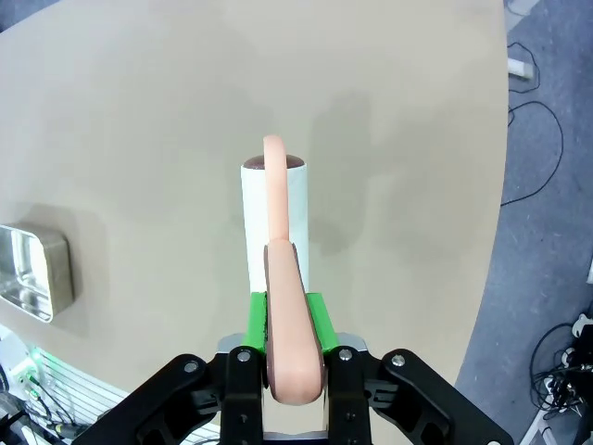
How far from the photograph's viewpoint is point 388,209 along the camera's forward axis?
1.010 ft

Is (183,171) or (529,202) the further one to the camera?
(529,202)

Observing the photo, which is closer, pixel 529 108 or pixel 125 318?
pixel 125 318

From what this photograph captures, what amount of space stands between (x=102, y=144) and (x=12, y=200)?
0.819ft

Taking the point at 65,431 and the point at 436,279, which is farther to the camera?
the point at 65,431

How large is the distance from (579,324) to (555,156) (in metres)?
0.60

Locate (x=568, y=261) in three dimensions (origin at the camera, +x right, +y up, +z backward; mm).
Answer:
(915, -112, -869)

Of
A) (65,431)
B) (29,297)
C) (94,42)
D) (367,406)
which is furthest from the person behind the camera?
(65,431)

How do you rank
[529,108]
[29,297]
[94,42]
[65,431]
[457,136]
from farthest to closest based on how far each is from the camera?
[529,108]
[65,431]
[29,297]
[94,42]
[457,136]

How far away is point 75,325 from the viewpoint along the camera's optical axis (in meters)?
0.42

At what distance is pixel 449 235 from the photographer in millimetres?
300

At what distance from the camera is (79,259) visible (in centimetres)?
39.6

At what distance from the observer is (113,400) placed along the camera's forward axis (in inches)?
24.98

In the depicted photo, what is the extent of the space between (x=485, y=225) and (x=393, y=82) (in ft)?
0.54

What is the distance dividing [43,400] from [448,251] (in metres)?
1.03

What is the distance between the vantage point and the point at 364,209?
1.025ft

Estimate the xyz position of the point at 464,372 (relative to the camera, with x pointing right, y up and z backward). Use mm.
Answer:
(590, -506, -1011)

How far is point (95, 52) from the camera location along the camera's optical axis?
0.34m

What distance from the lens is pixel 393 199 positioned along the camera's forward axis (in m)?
0.31

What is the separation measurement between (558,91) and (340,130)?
998mm

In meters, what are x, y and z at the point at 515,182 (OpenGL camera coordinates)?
(0.667, 0.142, -0.872)

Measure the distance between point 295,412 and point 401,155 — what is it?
314mm

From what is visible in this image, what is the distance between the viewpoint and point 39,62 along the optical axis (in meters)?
0.36
